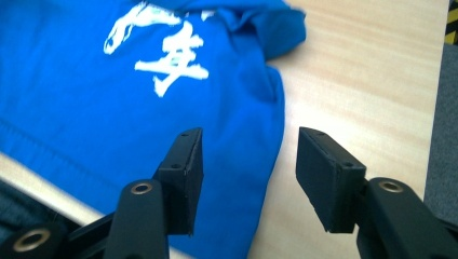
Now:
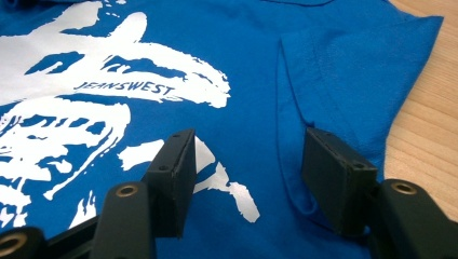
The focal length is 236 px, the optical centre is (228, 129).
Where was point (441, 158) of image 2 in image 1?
[333, 38]
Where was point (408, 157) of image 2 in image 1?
[316, 40]
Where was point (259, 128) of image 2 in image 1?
[233, 38]
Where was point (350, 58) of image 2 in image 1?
out of view
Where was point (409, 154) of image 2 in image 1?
[316, 39]
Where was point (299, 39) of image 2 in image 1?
out of view
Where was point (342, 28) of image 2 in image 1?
out of view
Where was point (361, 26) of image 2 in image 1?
out of view
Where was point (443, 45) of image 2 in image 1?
out of view
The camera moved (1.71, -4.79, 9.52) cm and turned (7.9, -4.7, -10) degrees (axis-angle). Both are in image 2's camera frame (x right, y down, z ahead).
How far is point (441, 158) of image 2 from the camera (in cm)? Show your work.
In image 1: (333, 38)
Lens distortion: small
With the camera's turn undone = (333, 38) rotated by (-7.9, 4.7, 10) degrees = (364, 92)
Shift in x = 364 − 441 = -77 px
Pixels from centre = 364 − 228 = 136 px
Depth = (focal length × move right − pixels from centre × move ahead) / shift = (236 × 1.71 − 136 × 9.52) / (-77) = (403.56 − 1294.72) / (-77) = -891.16 / (-77) = 11.6 cm
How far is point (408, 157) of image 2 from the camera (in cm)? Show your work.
In image 1: (316, 40)
Lens distortion: small
With the camera's turn undone = (316, 40) rotated by (-7.9, 4.7, 10) degrees = (346, 91)
Shift in y = 91 − 157 = -66 px
Pixels from centre = 91 − 129 = -38 px
Depth = (focal length × move down − pixels from centre × move ahead) / shift = (236 × (-4.79) − (-38) × 9.52) / (-66) = (-1130.44 − (-361.76)) / (-66) = -768.68 / (-66) = 11.6 cm
